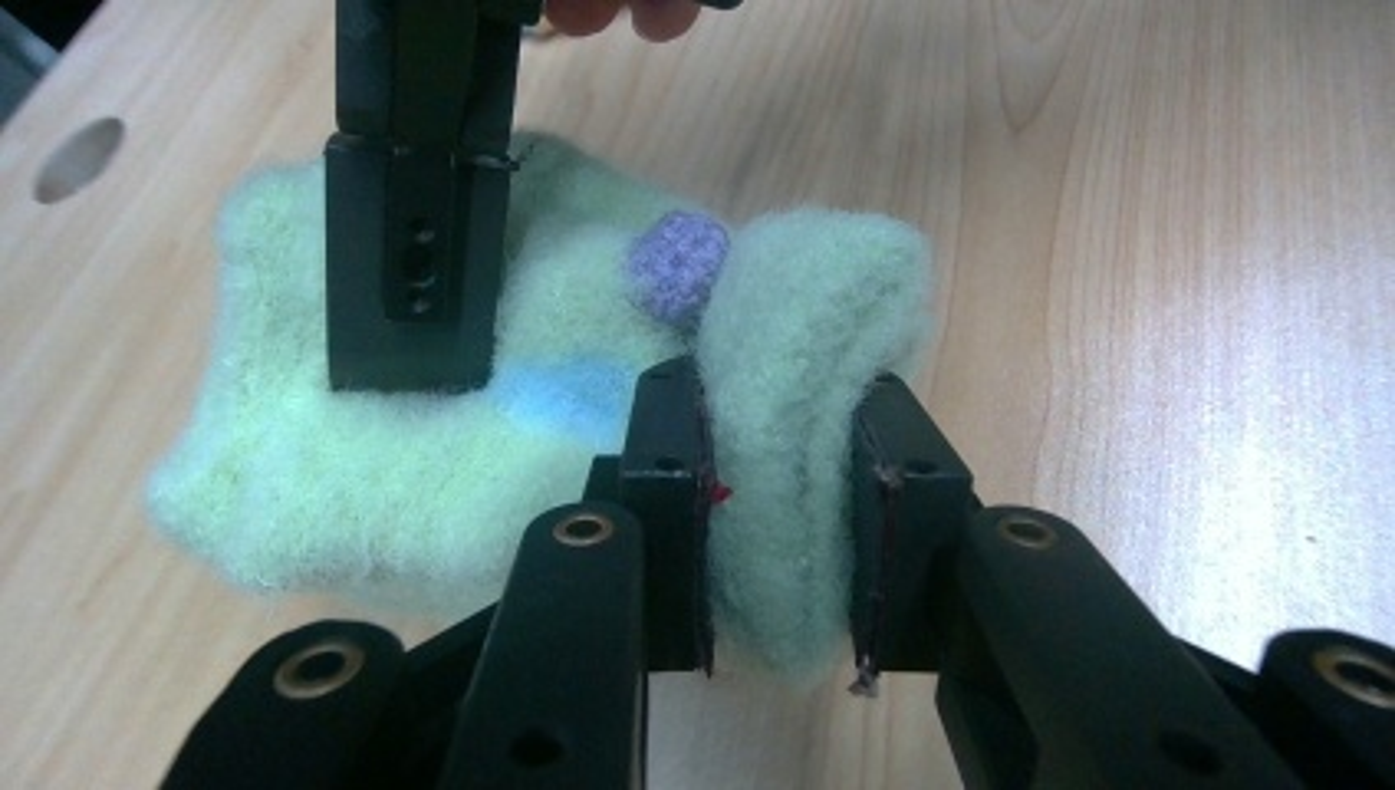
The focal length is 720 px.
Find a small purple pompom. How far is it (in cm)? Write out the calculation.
Location: (679, 248)
Opposite edges: (653, 313), (693, 216)
Span in pixels = √((693 - 653)² + (313 - 216)²) = 105 px
Real span ≈ 1.4 cm
Depth = focal length · real span / span in pixels = 720 · 1.4 / 105 = 9.6 cm
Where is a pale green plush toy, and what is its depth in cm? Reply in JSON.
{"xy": [360, 495], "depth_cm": 8.9}
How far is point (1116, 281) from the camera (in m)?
0.150
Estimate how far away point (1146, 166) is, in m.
0.159
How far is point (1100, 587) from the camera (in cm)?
6.2
